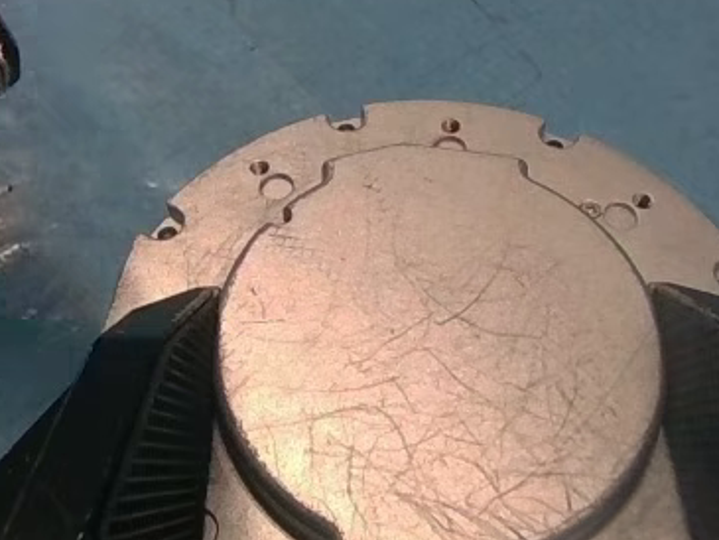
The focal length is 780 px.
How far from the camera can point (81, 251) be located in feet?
0.491

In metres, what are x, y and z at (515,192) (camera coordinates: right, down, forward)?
(0.021, -0.011, 0.106)

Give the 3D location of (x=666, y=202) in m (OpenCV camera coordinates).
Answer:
(0.046, -0.010, 0.115)

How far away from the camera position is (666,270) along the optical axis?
0.354 ft

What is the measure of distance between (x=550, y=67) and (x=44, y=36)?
0.119 meters

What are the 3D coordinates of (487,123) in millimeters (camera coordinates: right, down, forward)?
(20, -23, 123)

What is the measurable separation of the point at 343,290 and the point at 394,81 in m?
0.093

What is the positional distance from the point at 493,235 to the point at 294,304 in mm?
27

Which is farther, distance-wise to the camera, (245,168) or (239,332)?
(245,168)

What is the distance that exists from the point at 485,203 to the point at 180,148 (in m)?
0.082

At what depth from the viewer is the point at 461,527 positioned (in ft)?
0.269

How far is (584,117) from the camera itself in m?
0.176

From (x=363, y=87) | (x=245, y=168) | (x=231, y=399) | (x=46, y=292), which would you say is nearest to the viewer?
(x=231, y=399)

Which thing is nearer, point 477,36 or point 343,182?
point 343,182

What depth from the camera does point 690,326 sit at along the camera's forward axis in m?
0.091

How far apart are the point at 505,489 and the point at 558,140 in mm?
60

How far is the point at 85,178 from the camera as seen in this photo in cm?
15.8

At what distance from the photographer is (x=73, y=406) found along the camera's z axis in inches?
2.92

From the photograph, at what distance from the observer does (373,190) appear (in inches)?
4.17

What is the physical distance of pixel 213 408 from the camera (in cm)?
9.4

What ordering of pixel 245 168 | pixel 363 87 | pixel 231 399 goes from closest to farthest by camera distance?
1. pixel 231 399
2. pixel 245 168
3. pixel 363 87

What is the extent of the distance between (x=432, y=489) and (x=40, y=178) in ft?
0.367

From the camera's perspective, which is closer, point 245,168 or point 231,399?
point 231,399
